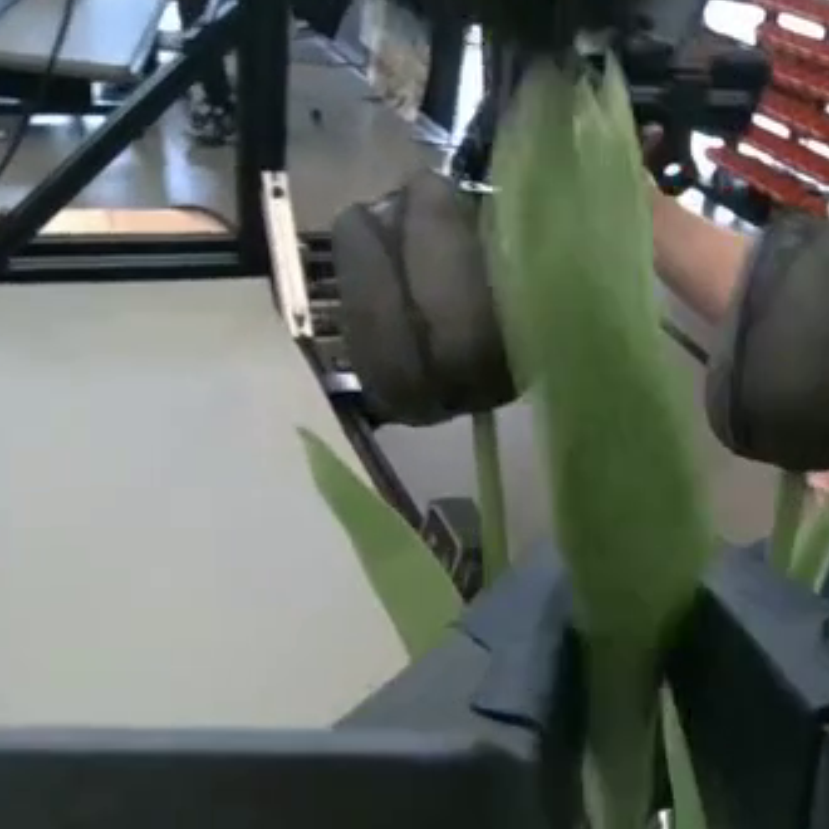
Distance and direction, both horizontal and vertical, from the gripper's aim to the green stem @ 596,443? Left by 0.005 m, then up by 0.027 m
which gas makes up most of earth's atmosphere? nitrogen
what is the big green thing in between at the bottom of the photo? it's between the dark jaws of the gripper.
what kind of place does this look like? it looks like an indoor workspace with a grey floor and black metal framing.
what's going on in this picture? a blurry green plant-like object stands between dark gripper jaws, with rounded grey-brown shapes, a pale flat panel and a cluttered indoor space behind it.
